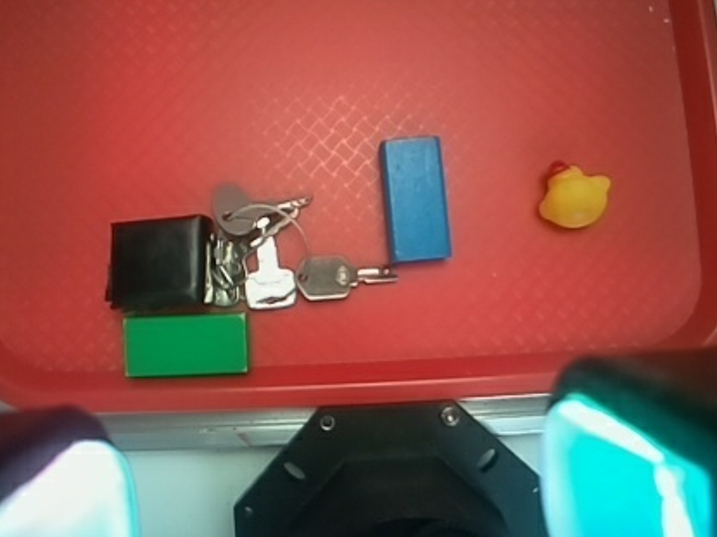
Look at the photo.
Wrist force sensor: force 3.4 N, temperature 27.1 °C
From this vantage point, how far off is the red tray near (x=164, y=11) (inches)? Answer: around 11.7 inches
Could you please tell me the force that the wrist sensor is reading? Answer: 3.4 N
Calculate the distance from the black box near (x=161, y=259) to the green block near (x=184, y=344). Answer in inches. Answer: around 1.7 inches
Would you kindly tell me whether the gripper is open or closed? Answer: It is open
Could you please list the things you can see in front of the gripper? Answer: Keys, black object, two blocks, toy duck, tray
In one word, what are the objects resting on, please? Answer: Tray
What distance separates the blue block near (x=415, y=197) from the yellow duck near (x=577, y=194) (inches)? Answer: around 3.1 inches
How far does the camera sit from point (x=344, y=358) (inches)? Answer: around 11.6 inches
